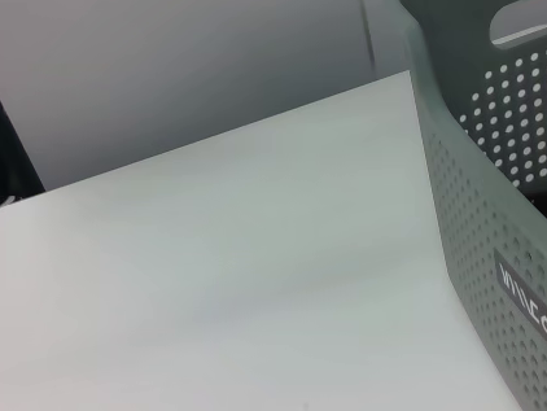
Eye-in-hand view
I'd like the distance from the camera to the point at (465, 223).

About 38.6 centimetres

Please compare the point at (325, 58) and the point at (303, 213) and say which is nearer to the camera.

The point at (303, 213)

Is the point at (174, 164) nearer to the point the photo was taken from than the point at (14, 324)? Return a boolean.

False

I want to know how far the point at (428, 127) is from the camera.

About 39.2 centimetres

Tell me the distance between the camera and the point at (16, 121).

About 82.7 centimetres

